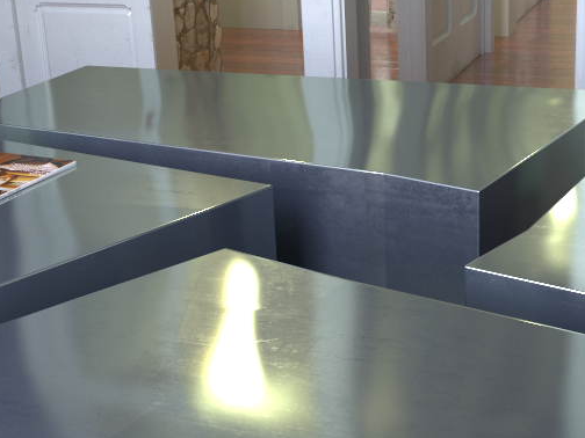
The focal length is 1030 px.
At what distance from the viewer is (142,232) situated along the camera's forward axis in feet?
4.29

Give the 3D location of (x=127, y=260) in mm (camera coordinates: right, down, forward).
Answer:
(-204, 50, 1297)

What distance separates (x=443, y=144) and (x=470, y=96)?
30 cm

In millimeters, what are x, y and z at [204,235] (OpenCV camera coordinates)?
(-116, 21, 1378)

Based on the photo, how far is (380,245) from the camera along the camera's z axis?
4.98 feet

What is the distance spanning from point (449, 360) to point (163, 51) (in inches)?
145

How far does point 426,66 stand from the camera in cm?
416

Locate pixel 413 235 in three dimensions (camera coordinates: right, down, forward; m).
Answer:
(0.17, 0.02, 1.47)

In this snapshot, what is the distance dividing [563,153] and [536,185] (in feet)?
0.35

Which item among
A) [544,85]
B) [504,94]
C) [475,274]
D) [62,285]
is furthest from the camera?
[544,85]

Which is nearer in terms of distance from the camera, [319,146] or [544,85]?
[319,146]

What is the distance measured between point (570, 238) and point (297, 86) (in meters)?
0.89

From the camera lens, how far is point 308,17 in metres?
2.99

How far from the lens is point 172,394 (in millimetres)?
934

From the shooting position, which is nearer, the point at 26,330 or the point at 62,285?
the point at 26,330

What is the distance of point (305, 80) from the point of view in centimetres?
203

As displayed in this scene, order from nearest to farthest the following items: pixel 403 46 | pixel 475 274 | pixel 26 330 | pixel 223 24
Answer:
pixel 26 330 → pixel 475 274 → pixel 403 46 → pixel 223 24

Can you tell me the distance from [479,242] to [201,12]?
362 cm

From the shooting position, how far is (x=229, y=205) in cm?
140

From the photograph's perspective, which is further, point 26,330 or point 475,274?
point 475,274

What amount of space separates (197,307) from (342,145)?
581mm

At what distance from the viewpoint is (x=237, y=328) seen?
3.43ft

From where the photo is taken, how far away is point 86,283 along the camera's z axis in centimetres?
126
